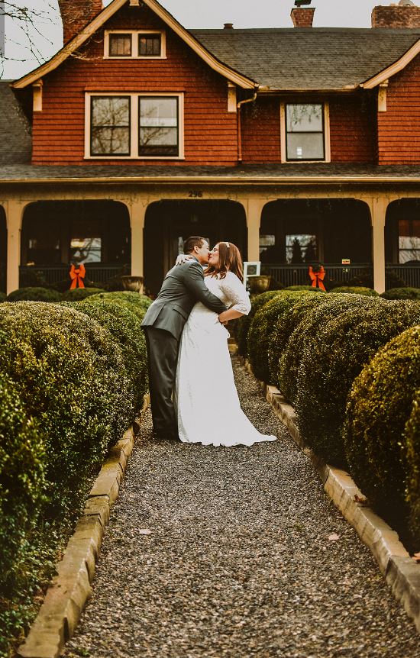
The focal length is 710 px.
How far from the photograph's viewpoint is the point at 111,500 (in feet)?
16.2

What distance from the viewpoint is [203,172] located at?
18.8m

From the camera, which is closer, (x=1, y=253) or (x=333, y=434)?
(x=333, y=434)

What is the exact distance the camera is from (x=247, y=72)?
2098 cm

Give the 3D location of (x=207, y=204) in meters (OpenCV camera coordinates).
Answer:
(-0.08, -3.70, 20.95)

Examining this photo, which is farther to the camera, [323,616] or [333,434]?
[333,434]

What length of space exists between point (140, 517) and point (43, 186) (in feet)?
48.3

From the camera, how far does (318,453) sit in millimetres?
5637

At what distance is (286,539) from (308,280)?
584 inches

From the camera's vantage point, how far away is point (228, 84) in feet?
63.1

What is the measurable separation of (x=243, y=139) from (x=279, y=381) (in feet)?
44.0

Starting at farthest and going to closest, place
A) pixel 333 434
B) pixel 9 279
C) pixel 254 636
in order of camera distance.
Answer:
pixel 9 279, pixel 333 434, pixel 254 636

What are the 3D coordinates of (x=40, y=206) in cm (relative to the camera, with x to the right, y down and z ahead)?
(-498, -359, 2072)

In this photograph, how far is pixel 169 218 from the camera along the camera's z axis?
2130 centimetres

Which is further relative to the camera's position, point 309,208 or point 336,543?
point 309,208

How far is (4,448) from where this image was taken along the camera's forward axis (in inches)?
114

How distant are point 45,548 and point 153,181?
15094mm

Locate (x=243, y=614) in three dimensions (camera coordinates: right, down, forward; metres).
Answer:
(0.16, 1.38, 3.40)

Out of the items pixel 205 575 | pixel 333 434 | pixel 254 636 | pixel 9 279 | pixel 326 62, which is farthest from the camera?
pixel 326 62

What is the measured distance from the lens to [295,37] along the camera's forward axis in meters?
23.0

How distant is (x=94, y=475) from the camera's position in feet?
17.9

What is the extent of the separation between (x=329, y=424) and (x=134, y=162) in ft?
50.7

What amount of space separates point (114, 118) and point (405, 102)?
26.6 ft
